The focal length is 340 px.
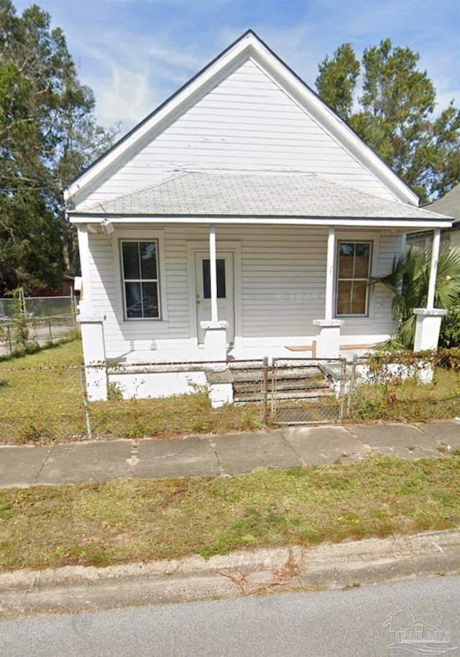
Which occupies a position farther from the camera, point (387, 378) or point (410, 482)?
point (387, 378)

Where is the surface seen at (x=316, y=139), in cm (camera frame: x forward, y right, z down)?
(816, 206, -450)

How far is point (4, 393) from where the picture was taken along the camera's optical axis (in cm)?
669

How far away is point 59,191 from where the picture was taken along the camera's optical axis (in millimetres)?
26625

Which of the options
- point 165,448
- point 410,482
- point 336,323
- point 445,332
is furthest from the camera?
point 445,332

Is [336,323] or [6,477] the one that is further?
[336,323]

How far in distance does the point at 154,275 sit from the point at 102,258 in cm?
118

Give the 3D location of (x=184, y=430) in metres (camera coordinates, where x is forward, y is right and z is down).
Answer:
(4.83, -0.64, 1.44)

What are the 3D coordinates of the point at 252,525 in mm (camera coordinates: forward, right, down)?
(2879, 190, 1656)

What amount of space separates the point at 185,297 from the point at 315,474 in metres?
5.18

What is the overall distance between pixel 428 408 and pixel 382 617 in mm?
3909

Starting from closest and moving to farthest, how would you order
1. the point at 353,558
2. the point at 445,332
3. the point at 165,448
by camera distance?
the point at 353,558 < the point at 165,448 < the point at 445,332

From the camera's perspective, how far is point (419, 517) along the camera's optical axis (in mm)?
2990

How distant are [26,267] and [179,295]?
70.1 feet

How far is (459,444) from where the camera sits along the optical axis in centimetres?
444

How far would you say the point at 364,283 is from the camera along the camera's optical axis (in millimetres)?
8570

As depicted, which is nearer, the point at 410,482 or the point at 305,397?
the point at 410,482

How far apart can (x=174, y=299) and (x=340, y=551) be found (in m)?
6.13

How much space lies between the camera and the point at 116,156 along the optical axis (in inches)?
292

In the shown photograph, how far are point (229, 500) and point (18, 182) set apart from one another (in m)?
27.0

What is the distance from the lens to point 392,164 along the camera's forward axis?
24703mm

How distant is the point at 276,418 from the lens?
5098 millimetres

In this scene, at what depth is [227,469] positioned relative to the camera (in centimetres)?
383
